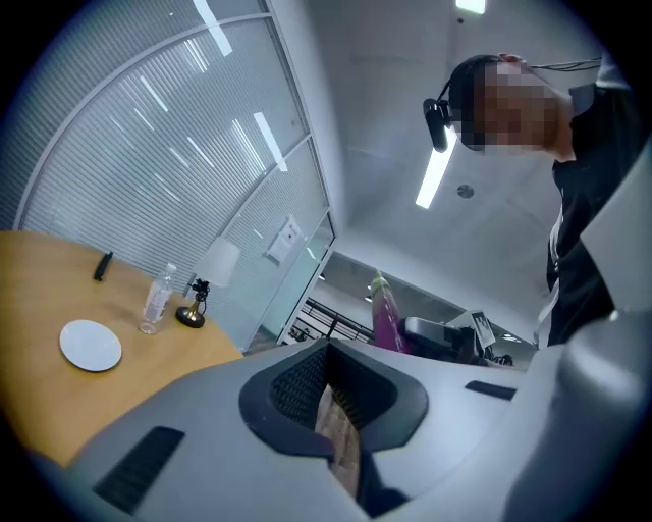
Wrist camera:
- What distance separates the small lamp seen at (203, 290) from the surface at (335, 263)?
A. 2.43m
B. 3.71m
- B
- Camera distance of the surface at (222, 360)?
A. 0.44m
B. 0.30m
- A
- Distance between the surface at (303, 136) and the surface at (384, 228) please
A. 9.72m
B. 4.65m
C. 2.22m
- C
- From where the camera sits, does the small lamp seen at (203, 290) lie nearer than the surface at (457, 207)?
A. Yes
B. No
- A
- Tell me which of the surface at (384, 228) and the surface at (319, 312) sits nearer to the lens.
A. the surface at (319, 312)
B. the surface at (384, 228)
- B
